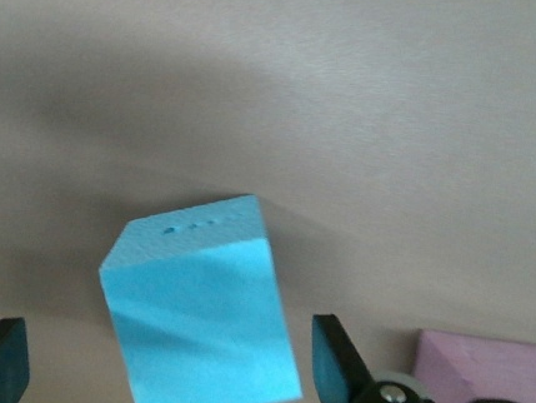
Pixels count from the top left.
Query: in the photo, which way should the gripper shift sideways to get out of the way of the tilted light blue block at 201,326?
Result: left
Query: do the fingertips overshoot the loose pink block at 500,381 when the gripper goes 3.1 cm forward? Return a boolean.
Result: True
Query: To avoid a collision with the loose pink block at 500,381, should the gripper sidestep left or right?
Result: left
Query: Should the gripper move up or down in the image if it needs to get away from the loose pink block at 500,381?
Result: up
